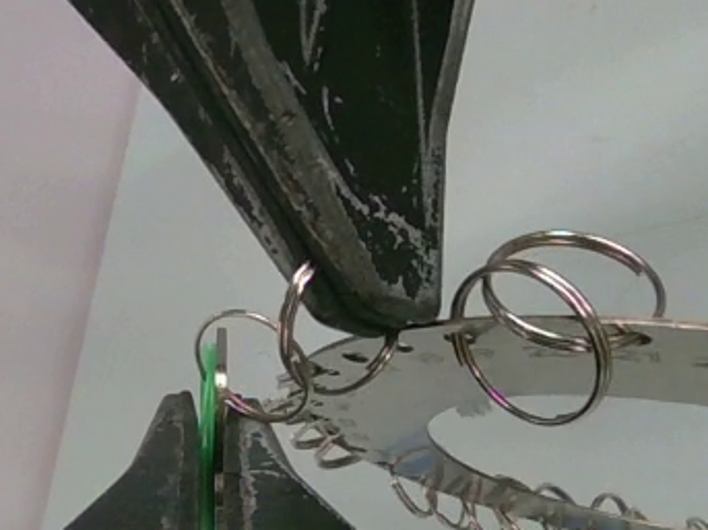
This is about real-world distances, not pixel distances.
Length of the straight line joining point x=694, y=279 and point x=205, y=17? 36.3 cm
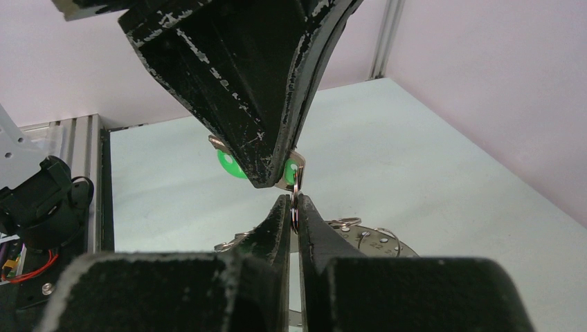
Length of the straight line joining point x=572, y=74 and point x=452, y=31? 24.1 cm
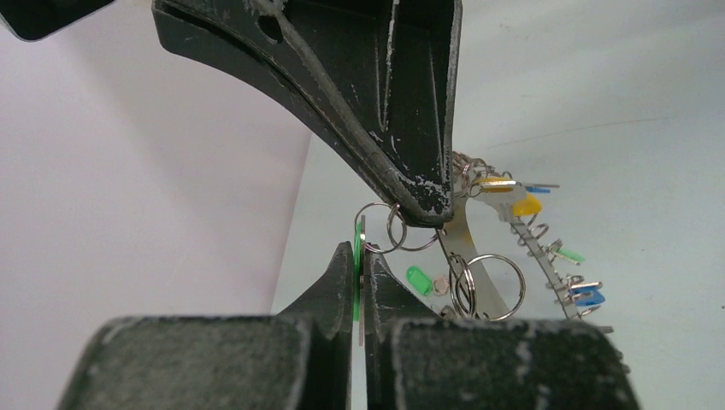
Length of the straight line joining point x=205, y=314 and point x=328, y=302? 64.1 cm
